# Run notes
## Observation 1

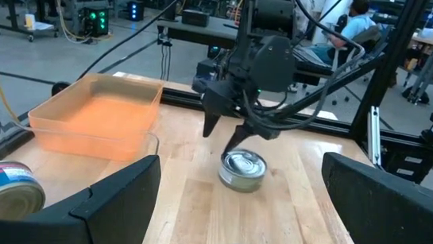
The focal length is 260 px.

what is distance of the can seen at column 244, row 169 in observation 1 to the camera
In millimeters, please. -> 459mm.
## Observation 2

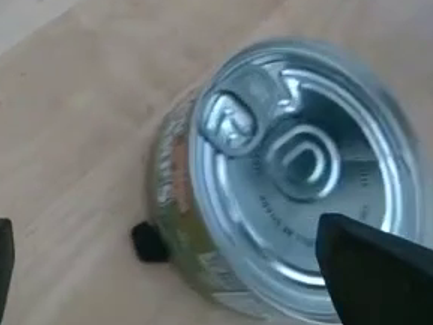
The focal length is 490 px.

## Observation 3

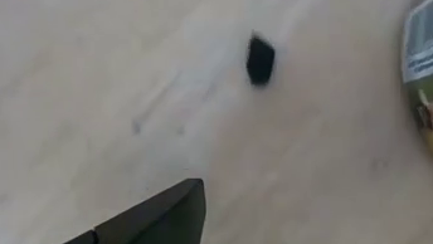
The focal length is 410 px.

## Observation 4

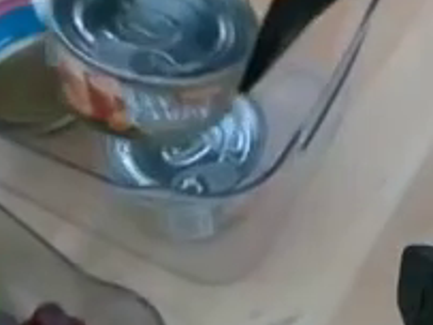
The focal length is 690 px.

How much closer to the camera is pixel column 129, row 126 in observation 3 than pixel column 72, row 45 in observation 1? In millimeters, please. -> 3620mm.
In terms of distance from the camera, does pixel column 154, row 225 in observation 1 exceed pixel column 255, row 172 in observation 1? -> No.
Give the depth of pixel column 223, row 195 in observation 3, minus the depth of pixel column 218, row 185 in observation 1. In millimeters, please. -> -333mm.
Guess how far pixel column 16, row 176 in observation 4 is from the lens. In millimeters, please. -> 392mm.
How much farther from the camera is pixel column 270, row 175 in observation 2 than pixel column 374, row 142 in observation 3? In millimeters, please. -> 23mm.
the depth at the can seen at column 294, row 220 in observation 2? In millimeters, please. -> 142mm.
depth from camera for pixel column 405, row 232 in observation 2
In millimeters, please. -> 158mm.
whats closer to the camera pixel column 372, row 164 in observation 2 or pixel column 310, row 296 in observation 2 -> Pixel column 310, row 296 in observation 2.
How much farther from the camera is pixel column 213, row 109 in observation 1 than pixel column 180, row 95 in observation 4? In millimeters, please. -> 146mm.
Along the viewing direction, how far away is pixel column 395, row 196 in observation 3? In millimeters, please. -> 118mm.
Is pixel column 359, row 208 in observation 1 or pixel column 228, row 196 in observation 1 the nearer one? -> Pixel column 359, row 208 in observation 1.
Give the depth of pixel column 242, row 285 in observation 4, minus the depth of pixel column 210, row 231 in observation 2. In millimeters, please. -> 222mm.
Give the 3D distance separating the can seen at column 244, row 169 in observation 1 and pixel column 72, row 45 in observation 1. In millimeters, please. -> 4119mm.
